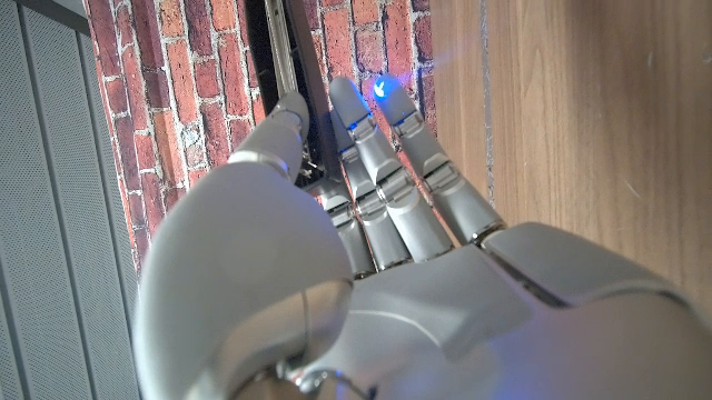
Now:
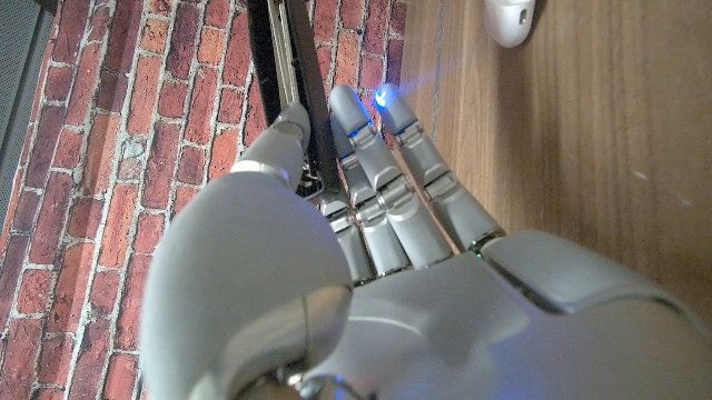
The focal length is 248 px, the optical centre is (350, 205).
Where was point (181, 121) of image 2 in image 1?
[220, 98]
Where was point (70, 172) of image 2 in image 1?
[153, 171]
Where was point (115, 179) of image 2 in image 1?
[186, 167]
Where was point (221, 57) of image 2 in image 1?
[235, 17]
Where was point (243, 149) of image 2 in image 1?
hidden
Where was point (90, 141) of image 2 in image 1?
[157, 140]
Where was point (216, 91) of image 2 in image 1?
[240, 56]
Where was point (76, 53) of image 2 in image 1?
[118, 63]
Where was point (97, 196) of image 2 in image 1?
[178, 185]
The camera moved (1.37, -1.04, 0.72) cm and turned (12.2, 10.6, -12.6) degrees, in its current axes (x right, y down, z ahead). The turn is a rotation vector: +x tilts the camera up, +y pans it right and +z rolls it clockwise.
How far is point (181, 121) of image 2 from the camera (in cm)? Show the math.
Same point in image 1: (220, 98)
Lens distortion: small, but non-square pixels can throw off triangulation
Depth ≈ 59.2 cm
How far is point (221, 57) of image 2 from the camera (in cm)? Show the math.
Same point in image 1: (235, 17)
Lens distortion: small, but non-square pixels can throw off triangulation
Depth ≈ 61.7 cm
